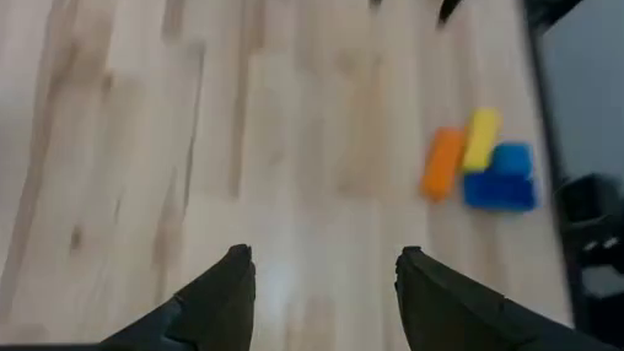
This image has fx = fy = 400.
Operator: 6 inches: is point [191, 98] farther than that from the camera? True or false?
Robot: True.
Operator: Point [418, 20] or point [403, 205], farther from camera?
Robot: point [418, 20]
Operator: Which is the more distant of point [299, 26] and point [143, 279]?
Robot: point [299, 26]
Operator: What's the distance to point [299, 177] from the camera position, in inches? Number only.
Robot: 14.4
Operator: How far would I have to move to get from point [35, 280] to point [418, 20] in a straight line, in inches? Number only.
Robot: 17.9
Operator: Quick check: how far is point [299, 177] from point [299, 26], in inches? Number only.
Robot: 6.6
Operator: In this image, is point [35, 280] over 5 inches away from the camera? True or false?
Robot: True.
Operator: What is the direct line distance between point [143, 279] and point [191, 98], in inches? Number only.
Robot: 6.6
